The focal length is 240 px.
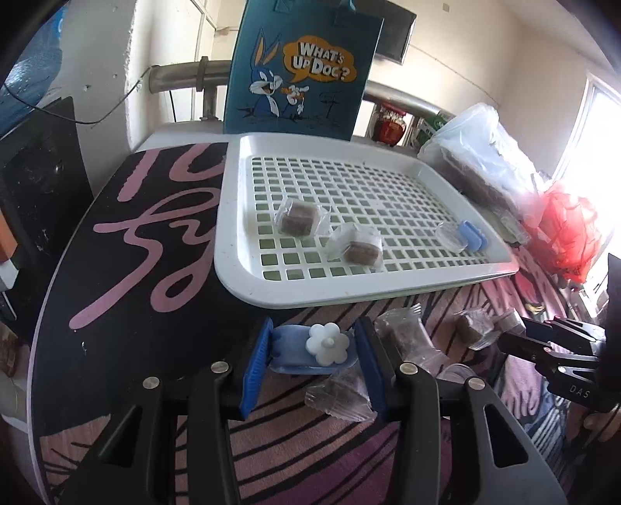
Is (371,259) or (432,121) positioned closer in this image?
(371,259)

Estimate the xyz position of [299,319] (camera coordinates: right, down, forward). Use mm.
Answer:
(-8, 38, 150)

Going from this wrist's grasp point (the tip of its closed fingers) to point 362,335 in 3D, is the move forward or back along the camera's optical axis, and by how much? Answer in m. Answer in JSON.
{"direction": "back", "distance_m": 0.029}

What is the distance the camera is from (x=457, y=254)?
0.224 m

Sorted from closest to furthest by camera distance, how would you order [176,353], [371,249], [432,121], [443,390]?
[443,390], [176,353], [371,249], [432,121]

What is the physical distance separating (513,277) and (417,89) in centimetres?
183.3

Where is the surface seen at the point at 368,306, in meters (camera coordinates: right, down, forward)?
(0.042, 0.033, 0.169)

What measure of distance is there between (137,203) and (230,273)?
16.6cm

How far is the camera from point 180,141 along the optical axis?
1.031 feet

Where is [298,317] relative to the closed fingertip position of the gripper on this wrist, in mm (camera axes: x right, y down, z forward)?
(-9, 2, 21)

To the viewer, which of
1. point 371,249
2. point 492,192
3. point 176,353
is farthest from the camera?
point 492,192

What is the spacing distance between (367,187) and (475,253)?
0.157 metres

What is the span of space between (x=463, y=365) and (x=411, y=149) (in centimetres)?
58.9

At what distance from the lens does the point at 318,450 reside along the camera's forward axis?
9.5 centimetres

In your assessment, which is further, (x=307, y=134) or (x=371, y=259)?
(x=307, y=134)

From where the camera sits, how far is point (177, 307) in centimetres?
13.4

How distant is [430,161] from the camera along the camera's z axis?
1.431ft

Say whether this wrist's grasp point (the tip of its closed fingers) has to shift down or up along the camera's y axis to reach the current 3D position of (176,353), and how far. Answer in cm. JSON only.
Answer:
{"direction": "down", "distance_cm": 1.9}

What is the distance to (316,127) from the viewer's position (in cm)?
41.1

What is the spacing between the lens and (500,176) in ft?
1.226

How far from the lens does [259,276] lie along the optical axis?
153 mm

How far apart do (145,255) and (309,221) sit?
0.433 ft

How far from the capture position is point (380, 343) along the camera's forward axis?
3.62 inches

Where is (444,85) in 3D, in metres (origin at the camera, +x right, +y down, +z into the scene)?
(1.091, -1.443, 1.341)

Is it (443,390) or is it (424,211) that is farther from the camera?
(424,211)

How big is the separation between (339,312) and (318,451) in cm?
9.3

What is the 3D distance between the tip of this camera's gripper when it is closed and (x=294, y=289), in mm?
24
